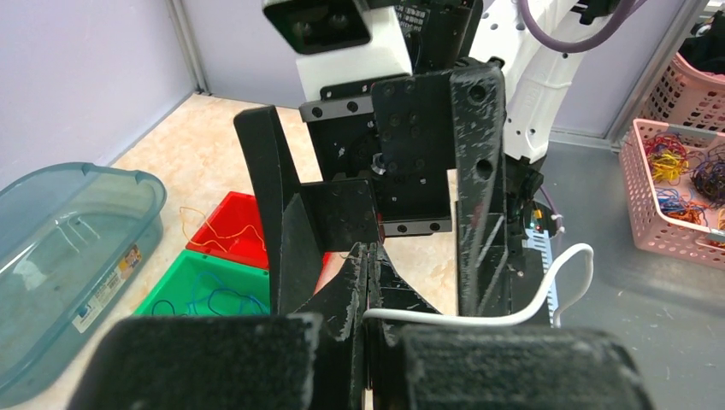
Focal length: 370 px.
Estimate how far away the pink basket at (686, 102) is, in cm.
72.0
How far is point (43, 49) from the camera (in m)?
0.598
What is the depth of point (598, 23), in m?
0.396
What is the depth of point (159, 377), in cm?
3.1
